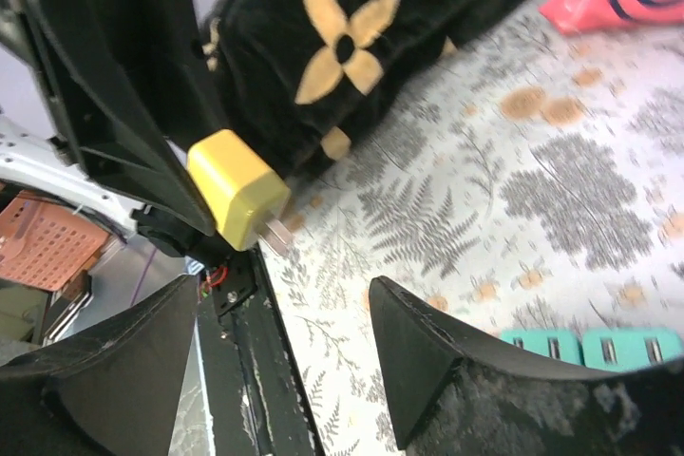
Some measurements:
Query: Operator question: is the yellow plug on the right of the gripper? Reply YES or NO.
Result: NO.
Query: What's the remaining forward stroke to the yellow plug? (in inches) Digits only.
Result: 1.8
